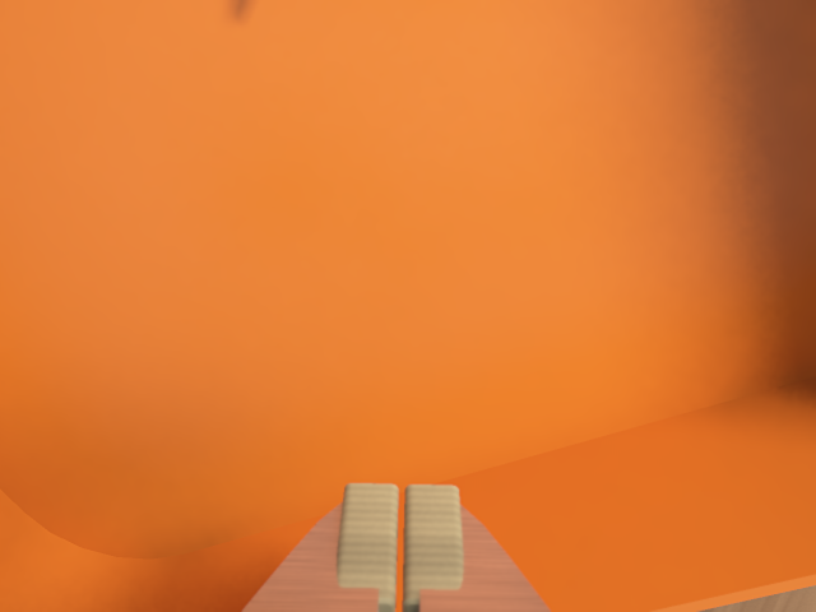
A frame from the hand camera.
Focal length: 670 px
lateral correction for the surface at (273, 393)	left
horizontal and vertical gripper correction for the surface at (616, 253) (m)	right: 0.047; up: 0.019
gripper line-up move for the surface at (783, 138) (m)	right: 0.077; up: 0.045
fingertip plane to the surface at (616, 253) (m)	0.057
